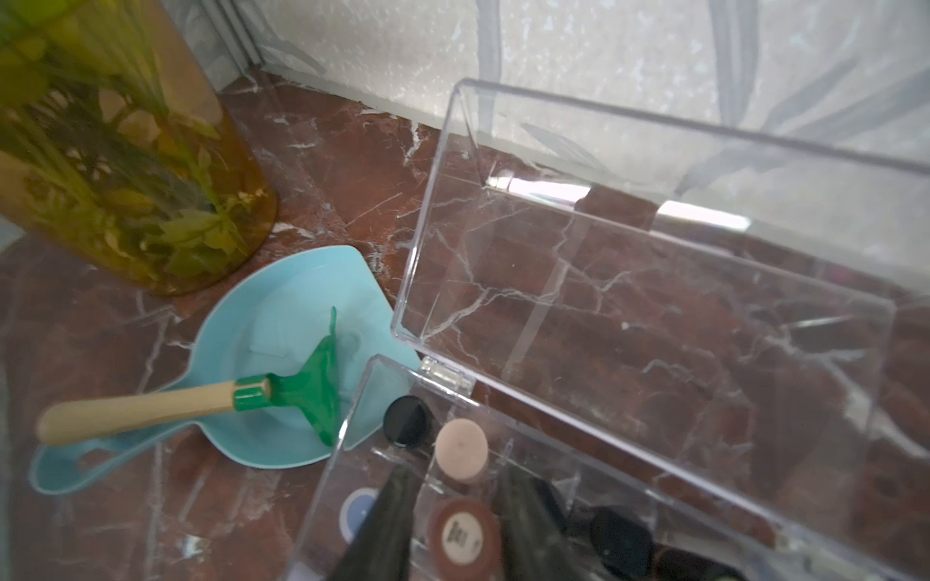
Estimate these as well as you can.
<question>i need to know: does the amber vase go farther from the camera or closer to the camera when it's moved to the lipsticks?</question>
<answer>closer</answer>
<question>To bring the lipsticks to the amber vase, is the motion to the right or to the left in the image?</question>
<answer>left</answer>
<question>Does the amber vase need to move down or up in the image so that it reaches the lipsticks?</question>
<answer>down</answer>
